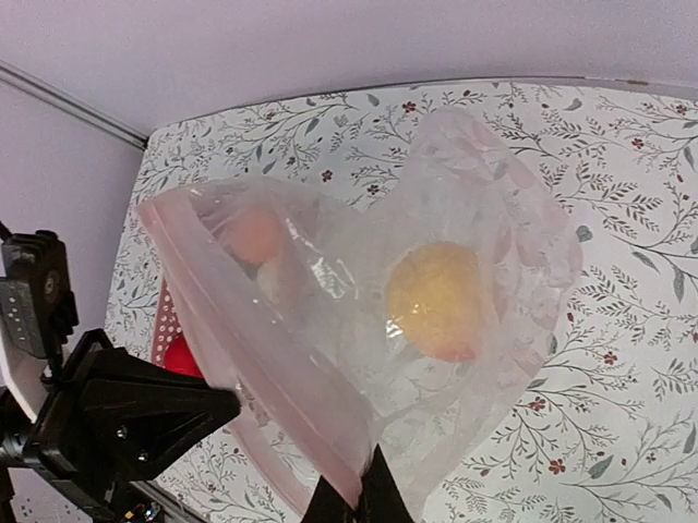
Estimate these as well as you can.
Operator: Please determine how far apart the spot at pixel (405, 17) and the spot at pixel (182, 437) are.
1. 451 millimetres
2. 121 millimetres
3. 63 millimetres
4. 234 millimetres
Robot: 1.
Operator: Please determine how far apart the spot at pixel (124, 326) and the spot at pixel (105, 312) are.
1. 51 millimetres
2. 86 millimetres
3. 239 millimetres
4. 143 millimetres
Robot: 4.
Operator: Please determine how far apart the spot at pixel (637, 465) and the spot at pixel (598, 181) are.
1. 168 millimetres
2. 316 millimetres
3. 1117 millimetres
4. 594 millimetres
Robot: 2.
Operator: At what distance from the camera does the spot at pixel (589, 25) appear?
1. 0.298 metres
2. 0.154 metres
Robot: 1.
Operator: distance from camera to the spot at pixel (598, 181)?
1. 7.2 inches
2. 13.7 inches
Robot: 2.
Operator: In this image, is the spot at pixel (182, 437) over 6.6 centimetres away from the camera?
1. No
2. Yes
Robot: 2.
